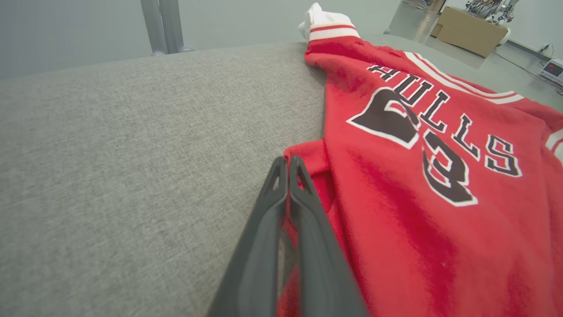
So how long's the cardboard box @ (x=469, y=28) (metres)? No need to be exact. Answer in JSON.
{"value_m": 0.6}
